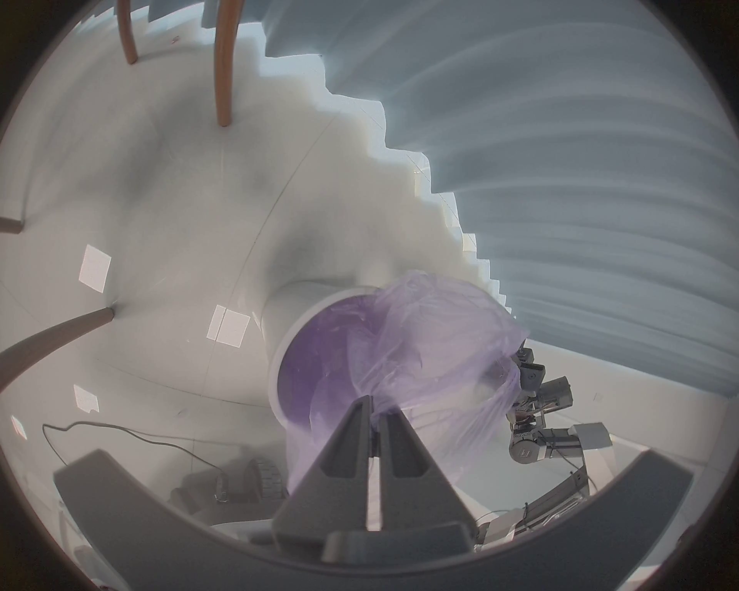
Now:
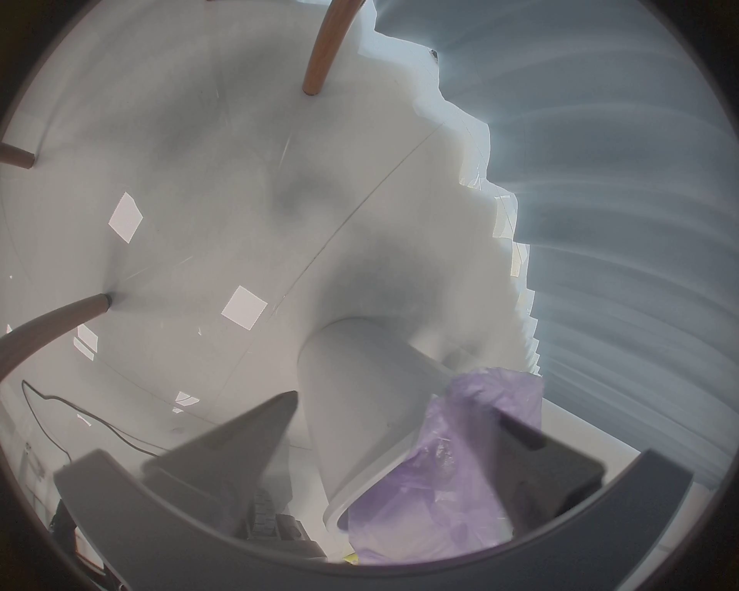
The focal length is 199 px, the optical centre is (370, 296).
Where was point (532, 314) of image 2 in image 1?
[480, 256]
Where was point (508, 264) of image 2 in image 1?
[439, 216]
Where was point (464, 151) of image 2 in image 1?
[366, 129]
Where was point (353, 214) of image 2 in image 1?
[278, 202]
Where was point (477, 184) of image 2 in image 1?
[382, 153]
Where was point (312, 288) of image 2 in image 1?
[259, 264]
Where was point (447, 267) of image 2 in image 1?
[371, 227]
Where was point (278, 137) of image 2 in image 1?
[210, 162]
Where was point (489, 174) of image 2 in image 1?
[388, 141]
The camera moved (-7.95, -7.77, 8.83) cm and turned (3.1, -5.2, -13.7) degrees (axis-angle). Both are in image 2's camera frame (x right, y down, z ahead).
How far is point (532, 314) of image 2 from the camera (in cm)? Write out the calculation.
Match in image 1: (480, 256)
Lens distortion: too large to triangulate
Depth by eye ≈ 67.4 cm
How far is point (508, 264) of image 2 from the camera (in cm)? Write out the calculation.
Match in image 1: (439, 216)
Lens distortion: too large to triangulate
Depth by eye ≈ 53.6 cm
